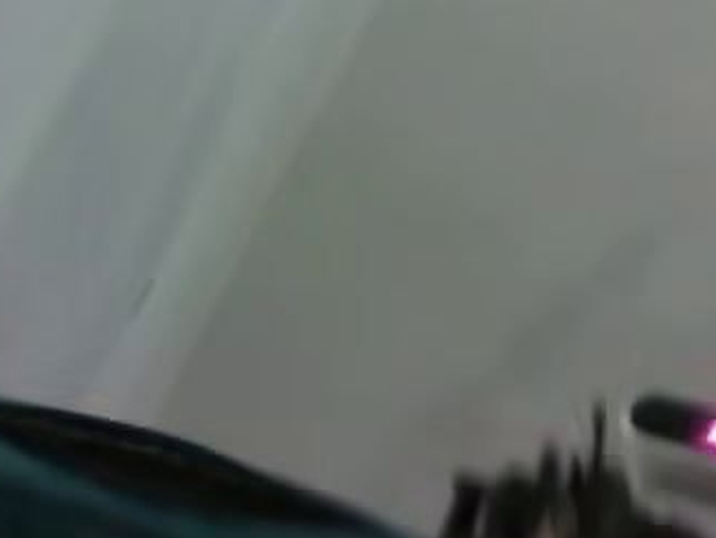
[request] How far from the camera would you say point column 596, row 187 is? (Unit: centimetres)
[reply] 150.1 cm
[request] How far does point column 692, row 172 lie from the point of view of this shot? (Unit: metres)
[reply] 1.491 m
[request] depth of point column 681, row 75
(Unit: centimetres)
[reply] 147.7 cm
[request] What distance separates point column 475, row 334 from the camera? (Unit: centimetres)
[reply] 151.7 cm
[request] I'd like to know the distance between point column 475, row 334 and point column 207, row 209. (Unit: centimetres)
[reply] 36.0 cm
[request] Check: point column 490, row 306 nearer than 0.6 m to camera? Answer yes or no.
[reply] no
